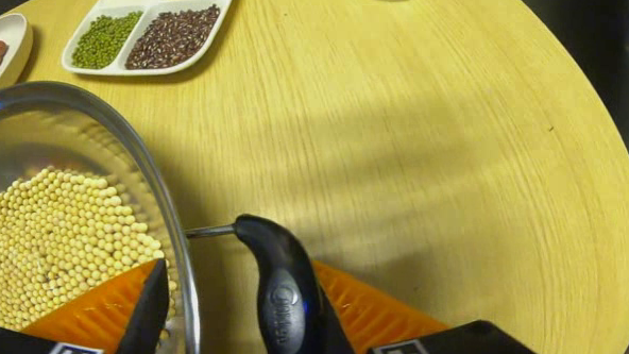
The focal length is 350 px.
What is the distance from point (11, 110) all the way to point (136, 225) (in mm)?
120

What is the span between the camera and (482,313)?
0.158m

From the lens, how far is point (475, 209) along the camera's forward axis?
0.181 metres

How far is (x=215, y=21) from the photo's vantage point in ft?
0.760

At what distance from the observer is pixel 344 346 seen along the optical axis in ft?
0.309

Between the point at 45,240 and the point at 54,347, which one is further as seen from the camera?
the point at 45,240

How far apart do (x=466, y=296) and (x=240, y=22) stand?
0.274m

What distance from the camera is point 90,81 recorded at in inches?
9.42

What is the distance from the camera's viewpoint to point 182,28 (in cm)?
23.6

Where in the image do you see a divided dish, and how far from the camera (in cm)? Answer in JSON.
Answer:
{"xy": [153, 19], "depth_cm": 24.6}

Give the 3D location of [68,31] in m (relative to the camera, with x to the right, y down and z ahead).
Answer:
(-0.272, -0.182, 0.276)

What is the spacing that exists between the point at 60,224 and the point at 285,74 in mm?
196

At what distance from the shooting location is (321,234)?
0.599 feet

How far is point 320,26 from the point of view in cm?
24.1

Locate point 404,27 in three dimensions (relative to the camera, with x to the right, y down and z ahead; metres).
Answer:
(0.076, -0.125, 0.236)

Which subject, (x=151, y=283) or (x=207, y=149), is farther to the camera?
(x=207, y=149)

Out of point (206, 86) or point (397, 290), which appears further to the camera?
point (206, 86)

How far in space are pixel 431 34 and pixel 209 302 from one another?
253mm
